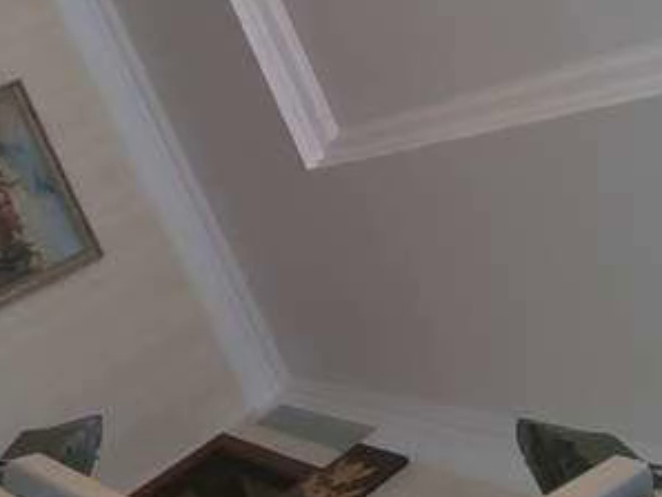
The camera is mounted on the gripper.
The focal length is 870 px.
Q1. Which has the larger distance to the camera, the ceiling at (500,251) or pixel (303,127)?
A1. pixel (303,127)

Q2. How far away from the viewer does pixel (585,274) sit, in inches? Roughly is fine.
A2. about 89 in

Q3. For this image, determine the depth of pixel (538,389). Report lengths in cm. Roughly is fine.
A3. about 264 cm

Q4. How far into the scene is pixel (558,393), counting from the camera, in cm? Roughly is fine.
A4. about 257 cm

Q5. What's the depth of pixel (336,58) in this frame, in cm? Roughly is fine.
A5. about 281 cm

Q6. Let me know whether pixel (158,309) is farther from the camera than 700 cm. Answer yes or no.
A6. no

